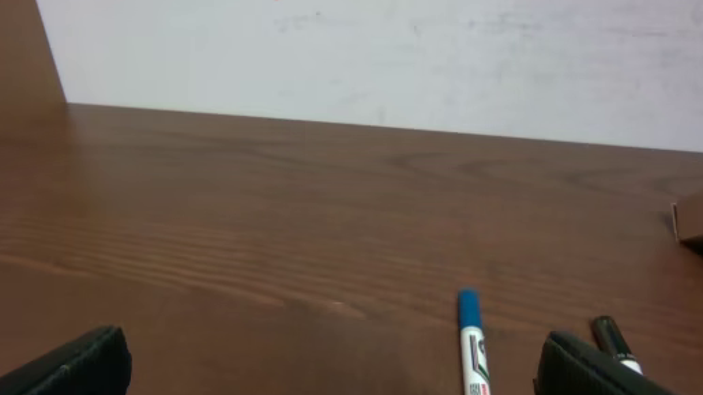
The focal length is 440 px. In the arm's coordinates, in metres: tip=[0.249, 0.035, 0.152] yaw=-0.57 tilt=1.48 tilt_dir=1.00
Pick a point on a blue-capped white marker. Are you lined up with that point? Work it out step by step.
Blue-capped white marker: at (477, 377)
Going straight down, the gripper lands: below the picture
Error right in the picture ~ 0.089 m
Error up in the picture ~ 0.104 m
Picture right, in the arm's axes = (cos(yaw), sin(yaw)) = (cos(-0.57), sin(-0.57)) = (0.842, -0.540)
Picture up, in the arm's axes = (-sin(yaw), cos(yaw)) = (0.540, 0.842)
Move = error right * picture right + error up * picture up = 0.089 * (0.842, -0.540) + 0.104 * (0.540, 0.842) = (0.131, 0.040) m
Target = tip + move = (0.249, 0.035) + (0.131, 0.040) = (0.380, 0.075) m
Distance to move = sqrt(0.131**2 + 0.040**2) = 0.137 m
Lined up (within 0.02 m)? 0.137 >= 0.02, so no
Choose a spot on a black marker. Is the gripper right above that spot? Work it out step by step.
Black marker: at (606, 333)
Going straight down, the gripper lands: below the picture
Error right in the picture ~ 0.190 m
Error up in the picture ~ 0.142 m
Picture right, in the arm's axes = (cos(yaw), sin(yaw)) = (cos(-0.57), sin(-0.57)) = (0.842, -0.540)
Picture up, in the arm's axes = (-sin(yaw), cos(yaw)) = (0.540, 0.842)
Move = error right * picture right + error up * picture up = 0.190 * (0.842, -0.540) + 0.142 * (0.540, 0.842) = (0.237, 0.017) m
Target = tip + move = (0.249, 0.035) + (0.237, 0.017) = (0.486, 0.052) m
Distance to move = sqrt(0.237**2 + 0.017**2) = 0.238 m
Lined up (within 0.02 m)? 0.238 >= 0.02, so no
